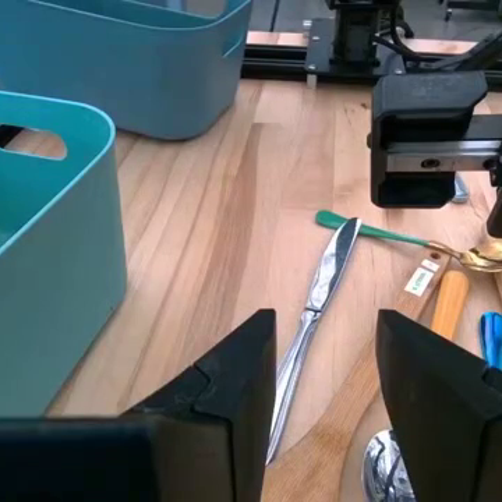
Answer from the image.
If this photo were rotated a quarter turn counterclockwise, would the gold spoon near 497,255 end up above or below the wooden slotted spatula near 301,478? Above
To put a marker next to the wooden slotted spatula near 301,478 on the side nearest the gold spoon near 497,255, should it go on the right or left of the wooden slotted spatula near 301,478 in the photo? Right
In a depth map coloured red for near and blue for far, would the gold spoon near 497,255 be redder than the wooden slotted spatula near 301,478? No
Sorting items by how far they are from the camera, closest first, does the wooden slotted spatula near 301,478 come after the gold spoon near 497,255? No
